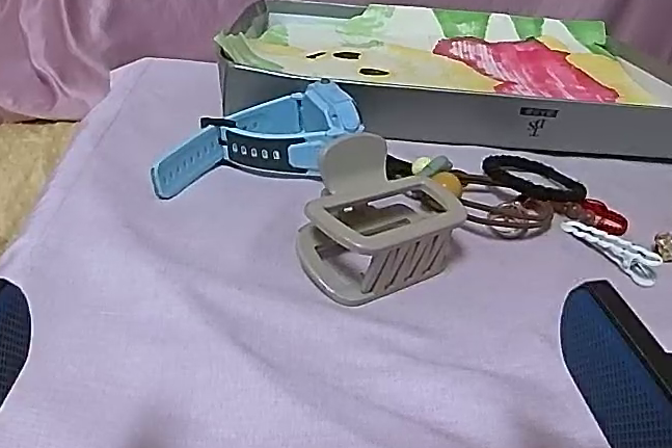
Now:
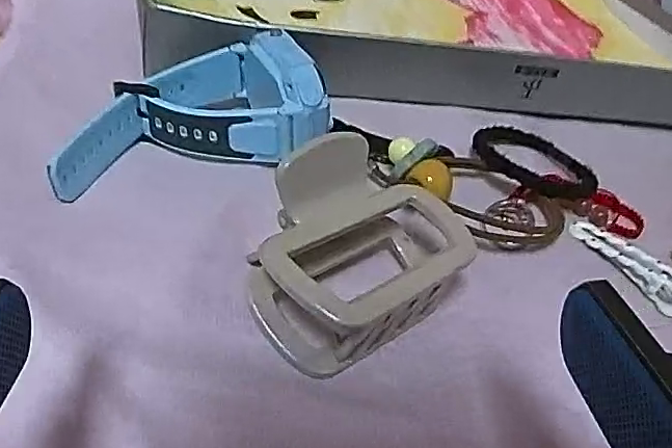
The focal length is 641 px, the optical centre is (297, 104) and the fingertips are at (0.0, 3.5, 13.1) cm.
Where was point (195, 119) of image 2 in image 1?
[263, 141]
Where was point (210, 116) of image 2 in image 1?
[274, 139]
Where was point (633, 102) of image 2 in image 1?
[629, 137]
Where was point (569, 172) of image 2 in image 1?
[563, 185]
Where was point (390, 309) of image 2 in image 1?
[398, 243]
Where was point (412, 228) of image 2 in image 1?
[419, 199]
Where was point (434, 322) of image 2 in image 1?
[441, 276]
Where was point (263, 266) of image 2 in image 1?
[307, 222]
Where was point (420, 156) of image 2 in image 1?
[435, 169]
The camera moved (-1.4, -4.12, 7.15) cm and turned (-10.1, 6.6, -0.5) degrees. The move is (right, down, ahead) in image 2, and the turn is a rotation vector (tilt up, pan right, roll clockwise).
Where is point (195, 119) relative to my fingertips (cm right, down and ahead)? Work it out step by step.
In image 1: (263, 141)
Lens distortion: small
Corrected for the turn = (263, 141) rotated by (10.1, -6.6, 0.5) degrees = (188, 27)
Disparity in y = 27 − 119 = -92 px
Pixels from centre = 27 − 104 = -77 px
Depth = (focal length × move down − pixels from centre × move ahead) / disparity = (641 × (-4.12) − (-77) × 7.15) / (-92) = (-2640.92 − (-550.55)) / (-92) = -2090.37 / (-92) = 22.7 cm
Right of the camera = (x − centre x) × depth / focal length = (195 − 297) × 22.7 / 641 = -3.6 cm
Down from the camera = (y − centre y) × depth / focal length = (119 − 104) × 22.7 / 641 = 0.5 cm
Offset = (right, down, depth) − fingertips = (-3.6, 0.5, 22.7) − (0.0, 3.5, 13.1) = (-3.6, -3.0, 9.6) cm
Between the fingers? no
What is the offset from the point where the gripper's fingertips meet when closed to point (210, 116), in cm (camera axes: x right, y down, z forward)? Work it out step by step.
In image 1: (274, 139)
Lens distortion: small
Corrected for the turn = (274, 139) rotated by (10.1, -6.6, 0.5) degrees = (199, 25)
Disparity in y = 25 − 116 = -91 px
Pixels from centre = 25 − 104 = -79 px
Depth = (focal length × move down − pixels from centre × move ahead) / disparity = (641 × (-4.12) − (-79) × 7.15) / (-91) = (-2640.92 − (-564.85)) / (-91) = -2076.07 / (-91) = 22.8 cm
Right of the camera = (x − centre x) × depth / focal length = (210 − 297) × 22.8 / 641 = -3.1 cm
Down from the camera = (y − centre y) × depth / focal length = (116 − 104) × 22.8 / 641 = 0.4 cm
Offset = (right, down, depth) − fingertips = (-3.1, 0.4, 22.8) − (0.0, 3.5, 13.1) = (-3.1, -3.1, 9.7) cm
Between the fingers? no
